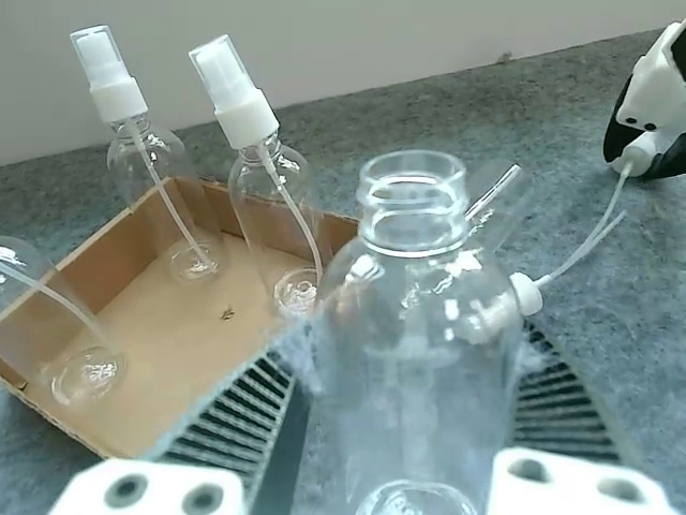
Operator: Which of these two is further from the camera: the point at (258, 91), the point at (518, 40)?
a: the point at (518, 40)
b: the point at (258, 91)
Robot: a
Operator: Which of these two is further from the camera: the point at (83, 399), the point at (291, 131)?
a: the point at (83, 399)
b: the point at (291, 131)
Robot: b
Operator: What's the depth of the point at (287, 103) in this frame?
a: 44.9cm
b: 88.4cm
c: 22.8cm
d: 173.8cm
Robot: a
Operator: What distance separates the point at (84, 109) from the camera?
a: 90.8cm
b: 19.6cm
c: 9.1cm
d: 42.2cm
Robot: d
